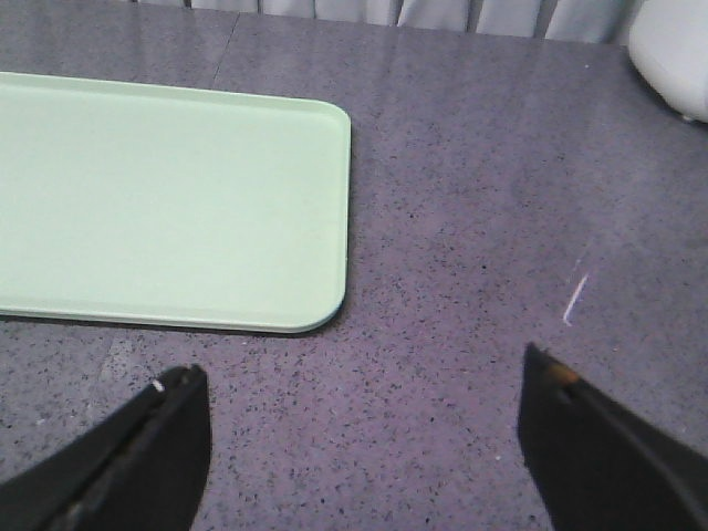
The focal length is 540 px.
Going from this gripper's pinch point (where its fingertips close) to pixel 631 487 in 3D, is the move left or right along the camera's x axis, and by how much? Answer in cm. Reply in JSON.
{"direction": "right", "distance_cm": 3.4}

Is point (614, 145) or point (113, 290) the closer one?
point (113, 290)

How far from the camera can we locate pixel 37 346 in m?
0.313

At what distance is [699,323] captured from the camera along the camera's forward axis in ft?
1.207

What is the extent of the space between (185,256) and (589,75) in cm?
50.1

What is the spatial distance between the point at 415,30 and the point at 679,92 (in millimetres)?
301

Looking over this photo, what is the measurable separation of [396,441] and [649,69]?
1.629ft

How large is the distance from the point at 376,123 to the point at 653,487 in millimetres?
472

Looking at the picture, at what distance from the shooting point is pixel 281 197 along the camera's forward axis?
42.1cm

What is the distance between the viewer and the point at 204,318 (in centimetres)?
32.4

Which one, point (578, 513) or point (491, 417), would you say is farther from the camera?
point (491, 417)

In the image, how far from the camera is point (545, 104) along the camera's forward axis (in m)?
0.568

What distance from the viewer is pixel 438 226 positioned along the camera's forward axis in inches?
16.39

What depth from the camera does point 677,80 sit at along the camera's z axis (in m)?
0.536

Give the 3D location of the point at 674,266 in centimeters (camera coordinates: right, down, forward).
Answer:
(23.9, 1.0, 40.6)

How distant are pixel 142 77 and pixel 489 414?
17.59 inches

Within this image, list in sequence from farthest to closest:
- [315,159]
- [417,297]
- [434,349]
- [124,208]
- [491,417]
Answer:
[315,159] > [124,208] > [417,297] > [434,349] > [491,417]

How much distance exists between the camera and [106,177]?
0.419 meters

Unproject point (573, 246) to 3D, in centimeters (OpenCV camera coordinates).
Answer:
(16.8, -0.5, 41.4)

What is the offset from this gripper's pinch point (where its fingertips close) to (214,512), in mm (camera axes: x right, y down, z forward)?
(-67, 90, 142)

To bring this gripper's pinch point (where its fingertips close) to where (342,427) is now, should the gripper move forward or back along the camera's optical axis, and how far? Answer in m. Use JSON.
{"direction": "forward", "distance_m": 0.177}

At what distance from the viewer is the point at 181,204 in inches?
15.99

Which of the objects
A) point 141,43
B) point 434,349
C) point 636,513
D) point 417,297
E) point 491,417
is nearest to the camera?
point 636,513

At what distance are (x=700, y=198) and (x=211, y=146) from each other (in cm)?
41.9

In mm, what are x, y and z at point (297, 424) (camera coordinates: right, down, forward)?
(-29, 92, 293)

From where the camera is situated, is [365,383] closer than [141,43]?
Yes

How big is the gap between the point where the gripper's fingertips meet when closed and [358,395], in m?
0.198
